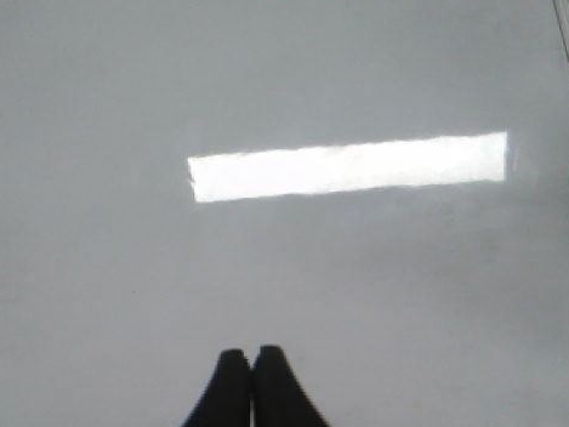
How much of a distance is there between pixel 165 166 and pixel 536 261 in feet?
0.65

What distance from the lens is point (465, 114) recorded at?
332mm

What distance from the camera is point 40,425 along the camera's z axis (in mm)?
278

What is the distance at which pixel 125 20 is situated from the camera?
1.223 feet

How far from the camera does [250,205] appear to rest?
31.8cm

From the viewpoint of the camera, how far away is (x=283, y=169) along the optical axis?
32.6 centimetres

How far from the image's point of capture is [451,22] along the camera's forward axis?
356 mm

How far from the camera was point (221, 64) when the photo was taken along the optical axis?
1.167 ft

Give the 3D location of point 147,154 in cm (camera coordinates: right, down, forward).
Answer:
(-7.8, -3.3, 33.5)

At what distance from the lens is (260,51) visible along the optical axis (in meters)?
0.36

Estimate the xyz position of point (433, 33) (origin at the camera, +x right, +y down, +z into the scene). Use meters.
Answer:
(0.086, -0.104, 0.354)

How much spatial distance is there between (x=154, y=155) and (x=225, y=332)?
0.363 feet

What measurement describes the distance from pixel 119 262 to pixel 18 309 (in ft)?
0.19

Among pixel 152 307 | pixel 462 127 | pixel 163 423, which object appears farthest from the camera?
pixel 462 127

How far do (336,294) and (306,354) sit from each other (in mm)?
34

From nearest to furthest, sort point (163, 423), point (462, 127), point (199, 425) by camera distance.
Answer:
point (199, 425) < point (163, 423) < point (462, 127)

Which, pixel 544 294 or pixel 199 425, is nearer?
pixel 199 425

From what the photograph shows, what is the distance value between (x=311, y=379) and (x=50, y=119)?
21.3 centimetres

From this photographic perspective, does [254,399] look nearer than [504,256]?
Yes

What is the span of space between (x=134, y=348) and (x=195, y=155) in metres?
0.11

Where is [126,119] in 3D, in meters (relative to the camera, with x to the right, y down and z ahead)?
(-0.092, -0.055, 0.345)

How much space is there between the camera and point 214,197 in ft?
1.06

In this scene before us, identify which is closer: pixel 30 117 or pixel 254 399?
pixel 254 399
